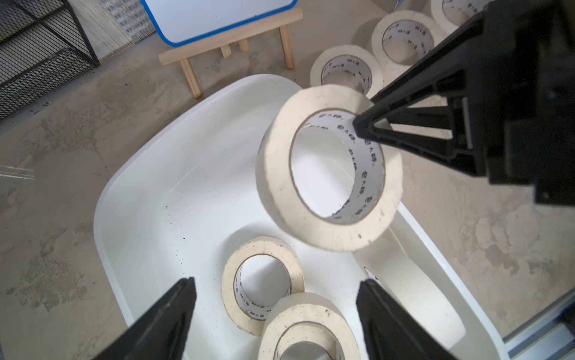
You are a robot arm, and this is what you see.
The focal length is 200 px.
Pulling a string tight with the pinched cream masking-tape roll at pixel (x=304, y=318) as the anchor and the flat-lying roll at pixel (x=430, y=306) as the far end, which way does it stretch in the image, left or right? Right
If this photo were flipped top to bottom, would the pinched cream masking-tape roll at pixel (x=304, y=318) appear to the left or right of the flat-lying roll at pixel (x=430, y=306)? Left
